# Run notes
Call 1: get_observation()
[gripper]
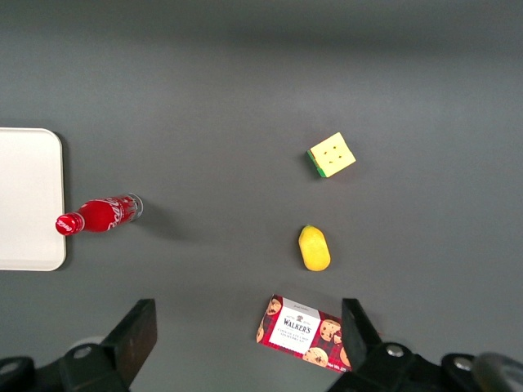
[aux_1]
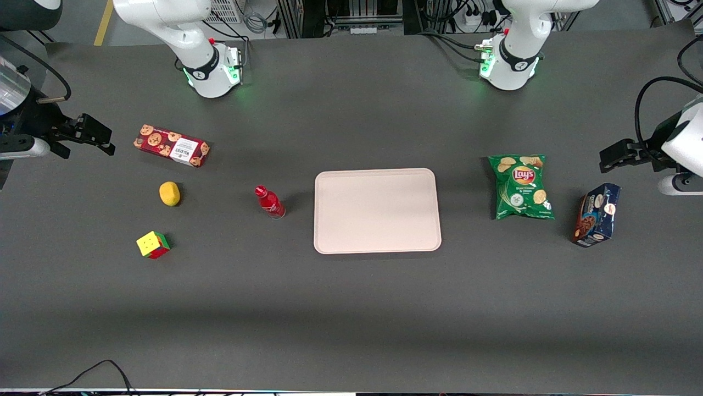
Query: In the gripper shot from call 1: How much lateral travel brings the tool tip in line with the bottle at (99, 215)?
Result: Left by 23.8 centimeters
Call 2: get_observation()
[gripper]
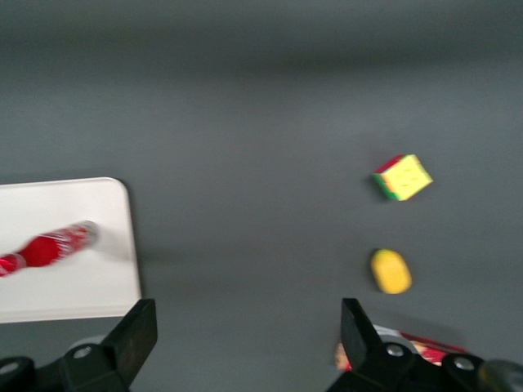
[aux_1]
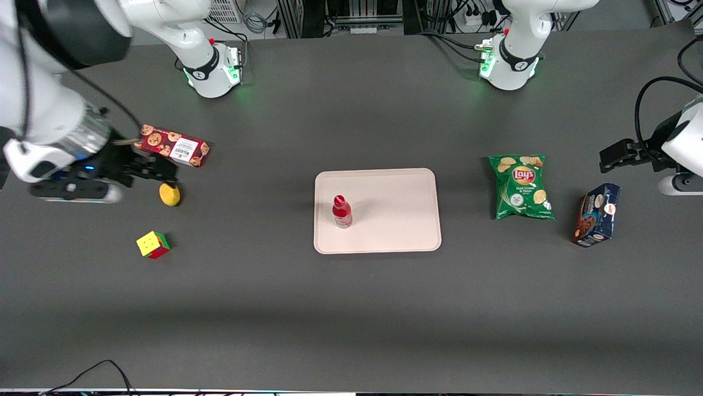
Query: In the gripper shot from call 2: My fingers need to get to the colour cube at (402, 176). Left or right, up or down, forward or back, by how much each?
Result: Right by 23.2 centimeters; up by 3.9 centimeters; forward by 36.8 centimeters
